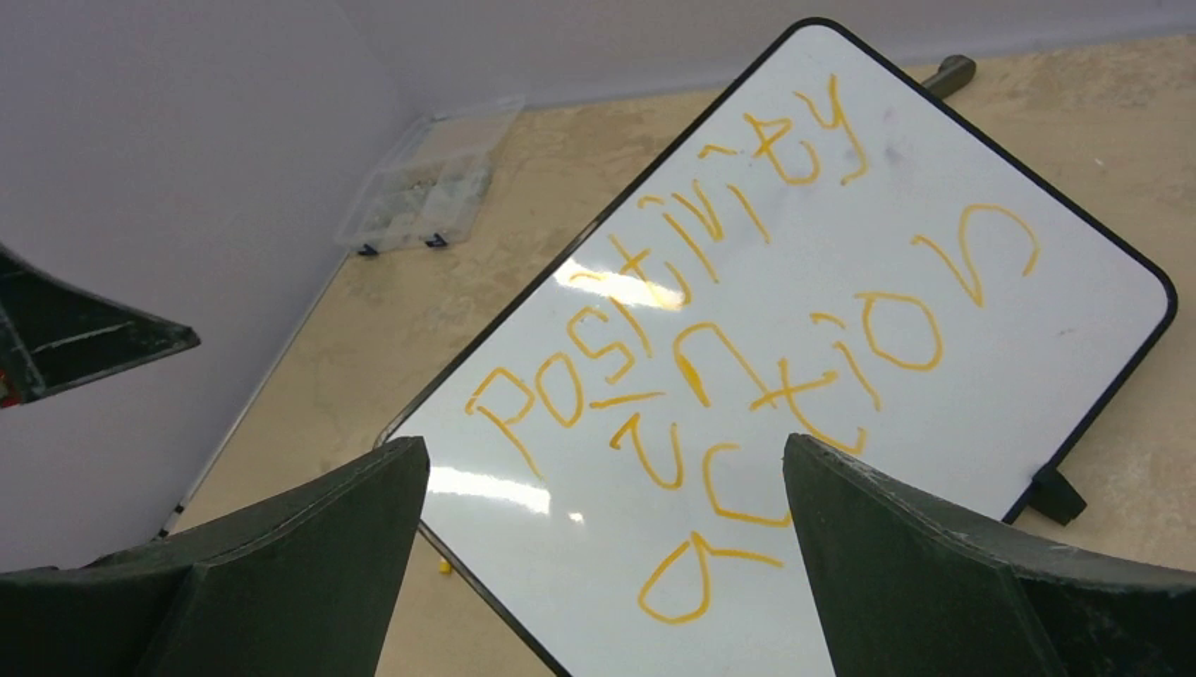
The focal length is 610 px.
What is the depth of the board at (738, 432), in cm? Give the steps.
Physical size ~ 41.7 cm
Edges: (529, 642), (1013, 158)
Size in pixels = sqrt((1013 - 529)**2 + (642 - 158)**2) = 684 px
Depth = focal length * physical size / size in pixels = 610 * 41.7 / 684 = 37.2 cm
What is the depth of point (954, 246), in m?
0.376
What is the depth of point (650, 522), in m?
0.348
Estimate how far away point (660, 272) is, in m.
0.376
